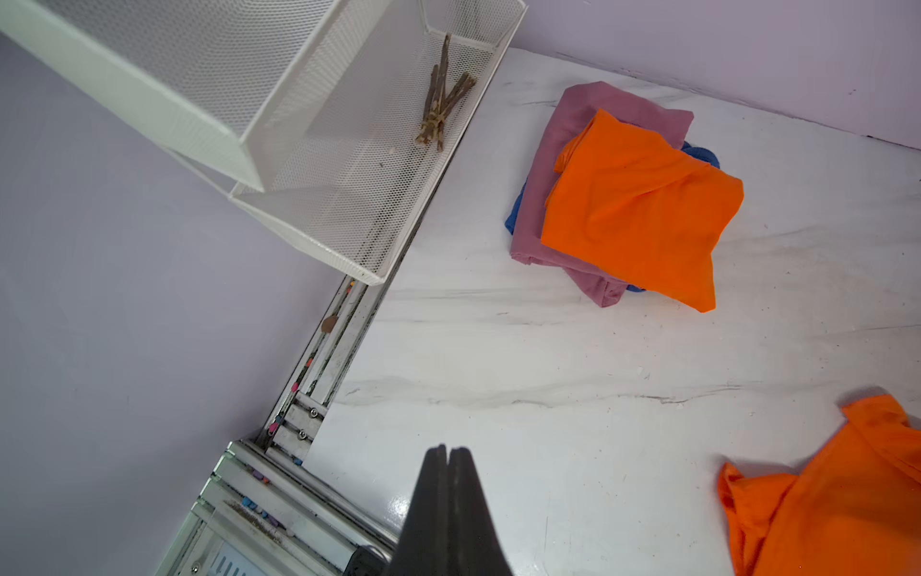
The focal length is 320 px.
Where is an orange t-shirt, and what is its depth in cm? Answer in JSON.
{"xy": [641, 205], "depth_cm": 37.3}
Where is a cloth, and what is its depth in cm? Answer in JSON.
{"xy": [832, 521], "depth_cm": 33.4}
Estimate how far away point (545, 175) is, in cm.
42.5
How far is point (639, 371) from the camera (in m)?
0.40
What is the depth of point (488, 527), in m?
0.07
